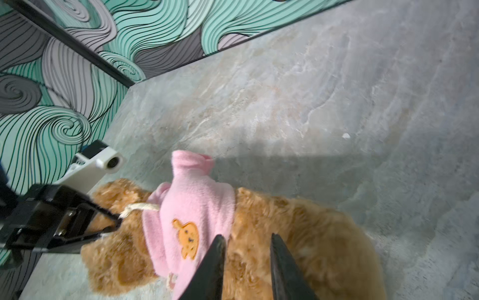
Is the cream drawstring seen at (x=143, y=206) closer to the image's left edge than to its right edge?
yes
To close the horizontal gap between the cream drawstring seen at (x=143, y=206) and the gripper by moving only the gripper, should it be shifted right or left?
left
